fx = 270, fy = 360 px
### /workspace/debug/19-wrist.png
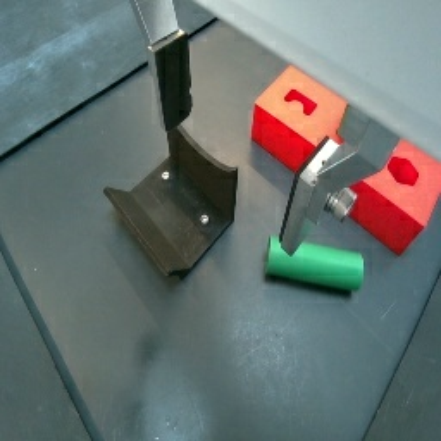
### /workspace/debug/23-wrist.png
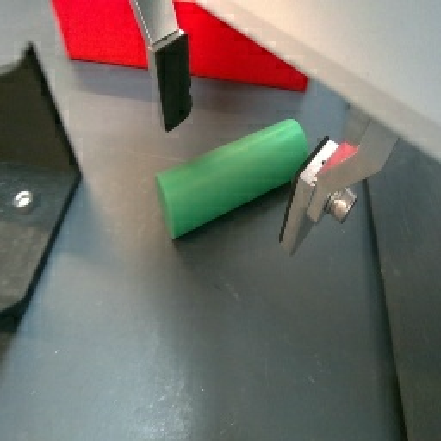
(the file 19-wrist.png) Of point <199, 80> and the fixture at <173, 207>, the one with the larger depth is point <199, 80>.
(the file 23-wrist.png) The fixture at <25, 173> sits 18.3 centimeters from the camera.
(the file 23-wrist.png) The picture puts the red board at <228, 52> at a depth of 23.7 centimeters.
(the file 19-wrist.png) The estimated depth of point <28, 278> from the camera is 30.9 centimeters.
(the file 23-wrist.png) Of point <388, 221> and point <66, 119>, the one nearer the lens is point <388, 221>.
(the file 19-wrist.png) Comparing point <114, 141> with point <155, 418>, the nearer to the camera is point <155, 418>.
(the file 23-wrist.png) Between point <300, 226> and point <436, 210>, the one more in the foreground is point <300, 226>.
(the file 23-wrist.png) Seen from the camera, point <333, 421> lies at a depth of 13.6 centimeters.
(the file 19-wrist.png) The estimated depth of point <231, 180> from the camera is 29.4 centimeters.
